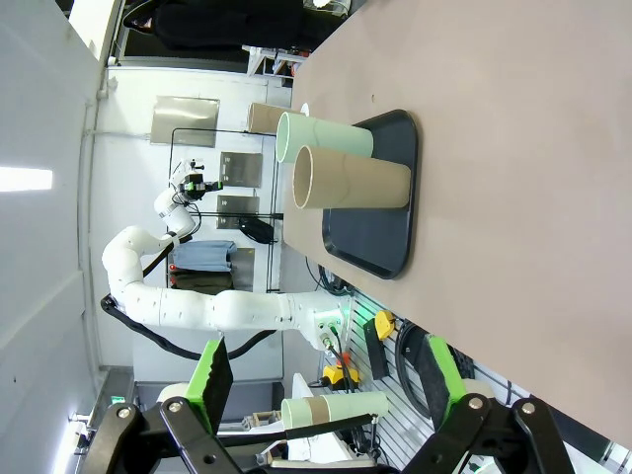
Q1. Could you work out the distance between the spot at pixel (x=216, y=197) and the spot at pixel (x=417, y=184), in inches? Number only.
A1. 151.7

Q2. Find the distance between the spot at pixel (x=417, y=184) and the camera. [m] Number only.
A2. 0.488

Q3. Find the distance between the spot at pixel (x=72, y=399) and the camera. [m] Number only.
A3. 3.053

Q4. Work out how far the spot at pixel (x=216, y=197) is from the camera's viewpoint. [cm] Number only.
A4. 407.0

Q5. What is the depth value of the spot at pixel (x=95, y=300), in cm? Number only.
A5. 388.8

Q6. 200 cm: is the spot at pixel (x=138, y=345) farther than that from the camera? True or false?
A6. true

